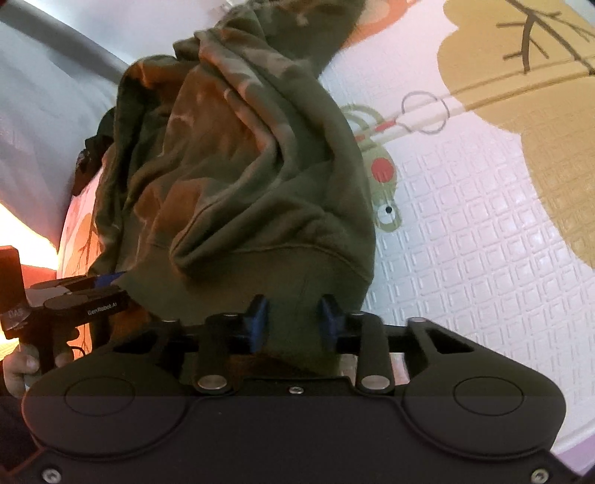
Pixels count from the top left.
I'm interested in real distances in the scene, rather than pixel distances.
distance from pixel x=238, y=321 to pixel x=321, y=201 is roughly 10.3 cm
With pixel x=321, y=201 set to zero depth, pixel x=68, y=188 sits at 58.0 cm.
In terms of distance to the camera, between pixel x=304, y=251 and pixel x=497, y=386 the larger belongs to pixel x=304, y=251.
The distance from the camera to pixel x=238, y=321 comes out to 9.6 cm.
The actual distance between pixel x=304, y=251 and pixel x=68, y=188 is close to 106.7 cm.
By my estimate, pixel x=416, y=205 is 18.5 cm from the camera.
The picture puts pixel x=347, y=22 at a depth of 26.1 cm.
